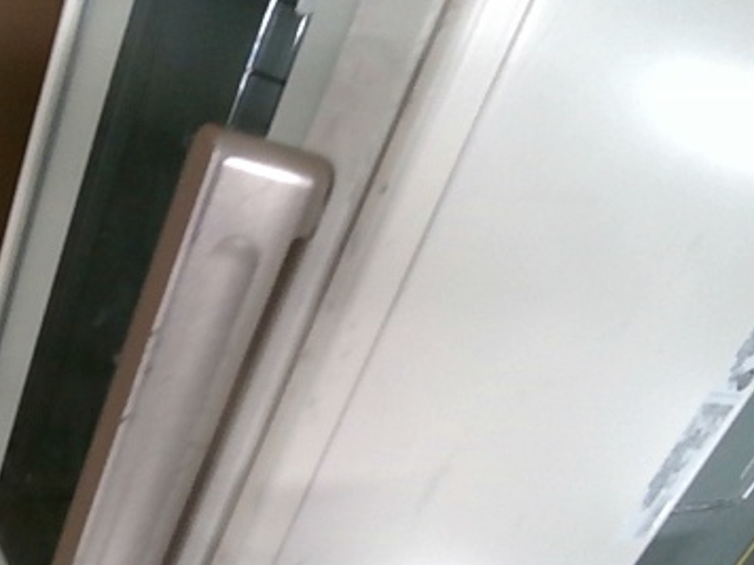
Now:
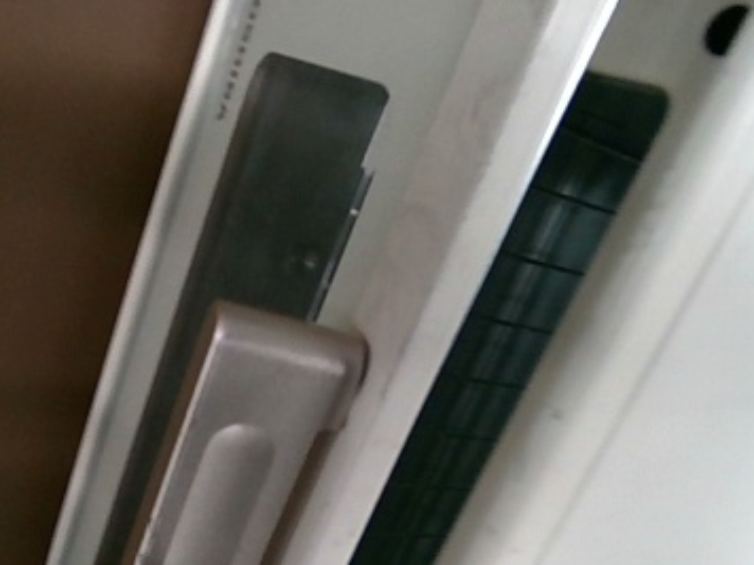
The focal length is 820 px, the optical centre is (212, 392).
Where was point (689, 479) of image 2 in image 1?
[509, 285]
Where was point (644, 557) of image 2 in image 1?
[474, 363]
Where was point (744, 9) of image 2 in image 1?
out of view
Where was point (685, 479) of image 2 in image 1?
[505, 285]
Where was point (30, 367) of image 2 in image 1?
out of view
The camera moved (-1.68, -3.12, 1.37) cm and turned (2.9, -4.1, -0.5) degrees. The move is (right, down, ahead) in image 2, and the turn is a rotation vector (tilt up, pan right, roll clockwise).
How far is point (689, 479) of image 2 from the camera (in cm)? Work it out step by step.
In image 1: (509, 285)
Lens distortion: small
Without the rotation = (509, 285) rotated by (-2.9, 4.1, 0.5) degrees = (576, 327)
Shift in y = 327 − 479 = -152 px
Pixels from centre = 327 − 392 = -65 px
Depth = (focal length × move down − pixels from centre × move ahead) / shift = (820 × (-3.12) − (-65) × 1.37) / (-152) = (-2558.4 − (-89.05)) / (-152) = -2469.35 / (-152) = 16.2 cm
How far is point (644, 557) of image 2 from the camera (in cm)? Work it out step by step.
In image 1: (474, 363)
Lens distortion: small
Without the rotation = (474, 363) rotated by (-2.9, 4.1, 0.5) degrees = (540, 407)
Shift in y = 407 − 557 = -150 px
Pixels from centre = 407 − 392 = 15 px
Depth = (focal length × move down − pixels from centre × move ahead) / shift = (820 × (-3.12) − 15 × 1.37) / (-150) = (-2558.4 − 20.55) / (-150) = -2578.95 / (-150) = 17.2 cm
